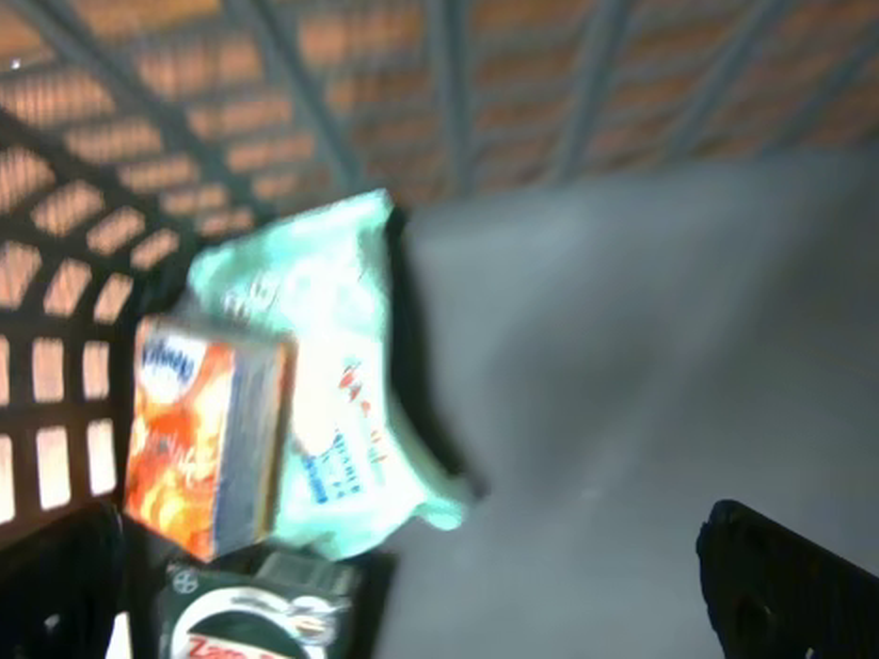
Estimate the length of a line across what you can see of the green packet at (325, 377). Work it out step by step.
Physical size ≈ 12.1 cm
Edges: (282, 220), (372, 547)
Apparent size = √((372 − 282)² + (547 − 220)²) = 339 px
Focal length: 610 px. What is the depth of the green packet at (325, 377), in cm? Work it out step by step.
Depth = focal length × physical size ÷ apparent size = 610 × 12.1 ÷ 339 = 21.8 cm
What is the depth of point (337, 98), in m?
0.155
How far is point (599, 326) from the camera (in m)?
0.232
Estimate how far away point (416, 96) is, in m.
0.158
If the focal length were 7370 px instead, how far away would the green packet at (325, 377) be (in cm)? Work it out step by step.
Depth = focal length × physical size ÷ apparent size = 7370 × 12.1 ÷ 339 = 263.1 cm
